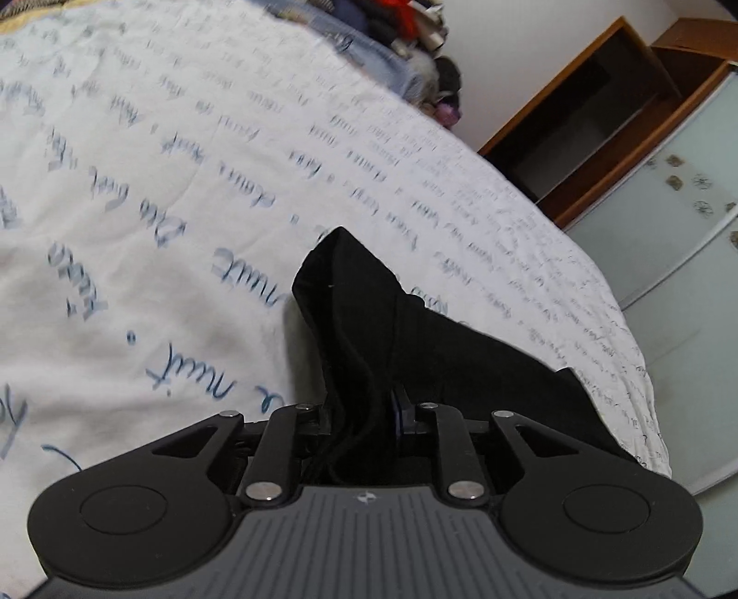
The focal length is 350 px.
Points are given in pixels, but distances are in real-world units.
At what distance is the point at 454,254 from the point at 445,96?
2.278 m

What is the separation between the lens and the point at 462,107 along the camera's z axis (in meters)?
2.297

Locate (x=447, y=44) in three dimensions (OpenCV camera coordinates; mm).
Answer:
(585, -1937, 1944)

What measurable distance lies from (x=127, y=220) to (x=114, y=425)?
99 mm

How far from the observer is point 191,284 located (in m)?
0.143

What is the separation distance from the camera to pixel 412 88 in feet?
3.593

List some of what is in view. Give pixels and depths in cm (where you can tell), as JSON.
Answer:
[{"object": "black pants", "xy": [415, 332]}, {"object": "white bedsheet", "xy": [161, 207], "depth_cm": 15.2}]

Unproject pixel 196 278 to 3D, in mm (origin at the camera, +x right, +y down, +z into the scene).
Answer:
(-79, -13, 146)

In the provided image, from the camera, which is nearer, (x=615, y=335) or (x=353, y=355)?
(x=353, y=355)

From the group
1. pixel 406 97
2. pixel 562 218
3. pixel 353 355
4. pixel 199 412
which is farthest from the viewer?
pixel 562 218

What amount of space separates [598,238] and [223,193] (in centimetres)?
172.7

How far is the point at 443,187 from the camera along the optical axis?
1.350 ft

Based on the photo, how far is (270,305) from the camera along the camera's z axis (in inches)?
6.46

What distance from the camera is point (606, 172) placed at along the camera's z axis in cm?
159.6

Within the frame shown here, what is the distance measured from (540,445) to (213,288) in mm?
144

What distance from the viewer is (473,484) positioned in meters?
0.061

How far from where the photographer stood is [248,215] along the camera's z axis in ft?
0.614

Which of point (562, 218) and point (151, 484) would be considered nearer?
point (151, 484)
